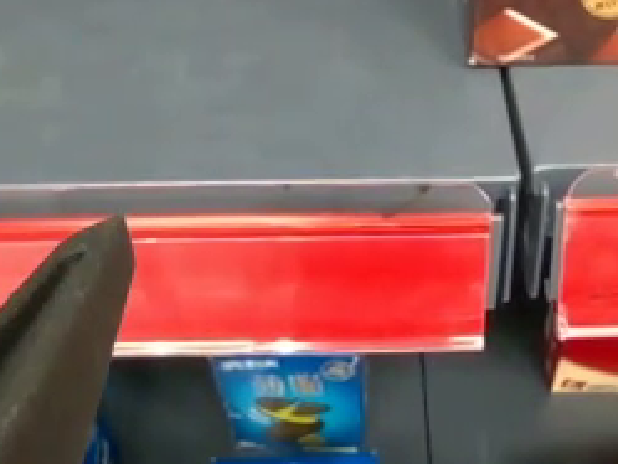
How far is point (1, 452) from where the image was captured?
0.08 meters

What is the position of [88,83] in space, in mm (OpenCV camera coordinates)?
(-65, -44, 253)

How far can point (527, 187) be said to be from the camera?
21.8 cm

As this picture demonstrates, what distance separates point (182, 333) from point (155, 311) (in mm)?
11

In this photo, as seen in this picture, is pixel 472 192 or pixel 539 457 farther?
pixel 539 457

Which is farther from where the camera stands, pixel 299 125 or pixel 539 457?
pixel 539 457

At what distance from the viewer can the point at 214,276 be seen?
0.23m

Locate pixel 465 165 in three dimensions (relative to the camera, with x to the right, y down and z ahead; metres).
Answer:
(0.042, -0.018, 0.218)

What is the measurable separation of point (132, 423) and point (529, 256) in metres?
0.46

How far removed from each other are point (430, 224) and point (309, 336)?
52 millimetres

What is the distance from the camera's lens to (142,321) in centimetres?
23.7

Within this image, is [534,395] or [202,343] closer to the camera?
[202,343]

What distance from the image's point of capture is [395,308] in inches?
9.22

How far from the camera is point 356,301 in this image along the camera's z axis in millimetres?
233

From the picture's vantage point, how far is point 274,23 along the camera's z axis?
26.7 centimetres

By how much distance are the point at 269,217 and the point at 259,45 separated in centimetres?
6.6

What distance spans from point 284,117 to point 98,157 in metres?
0.05

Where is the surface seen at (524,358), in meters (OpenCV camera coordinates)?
(0.175, 0.103, 0.642)

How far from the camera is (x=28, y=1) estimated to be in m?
0.28

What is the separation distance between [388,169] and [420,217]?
1.5cm

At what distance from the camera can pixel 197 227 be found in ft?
0.73
